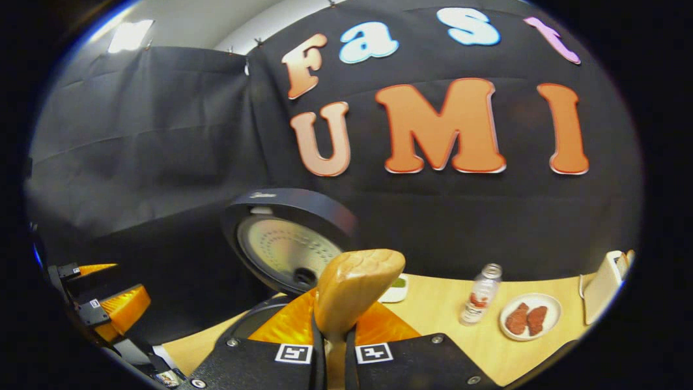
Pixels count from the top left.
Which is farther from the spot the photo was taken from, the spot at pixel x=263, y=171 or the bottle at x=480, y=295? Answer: That would be the spot at pixel x=263, y=171.
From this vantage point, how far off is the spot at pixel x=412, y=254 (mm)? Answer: Close to 672 mm.
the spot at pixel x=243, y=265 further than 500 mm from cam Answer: Yes.
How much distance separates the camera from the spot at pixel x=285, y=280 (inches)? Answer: 12.6 in.
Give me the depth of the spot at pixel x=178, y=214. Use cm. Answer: It's 74.7 cm away.
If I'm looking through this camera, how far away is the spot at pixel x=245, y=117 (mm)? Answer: Estimated at 882 mm.
